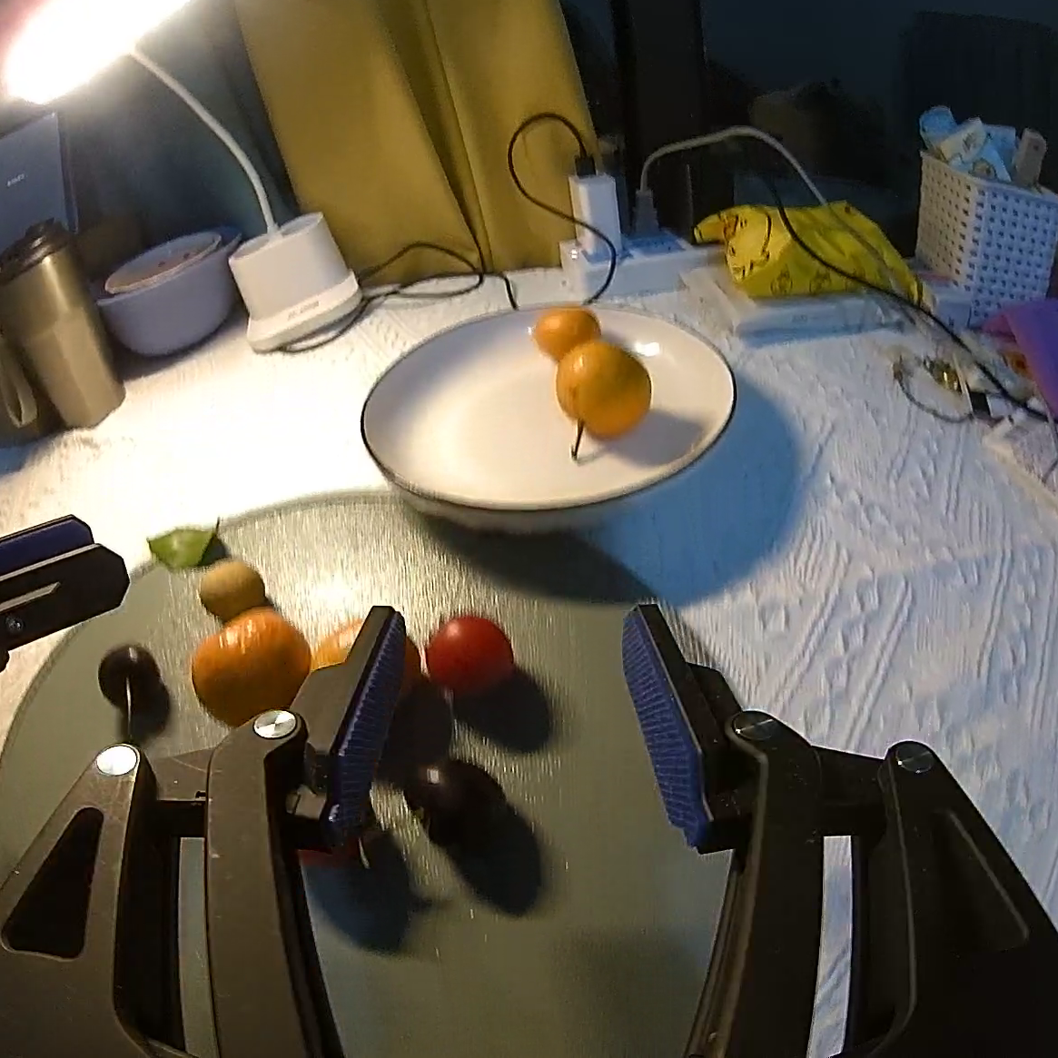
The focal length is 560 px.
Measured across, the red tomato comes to 28 mm.
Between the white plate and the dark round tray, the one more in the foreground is the dark round tray.
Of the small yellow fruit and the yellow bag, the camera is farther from the yellow bag.
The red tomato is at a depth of 162 mm.
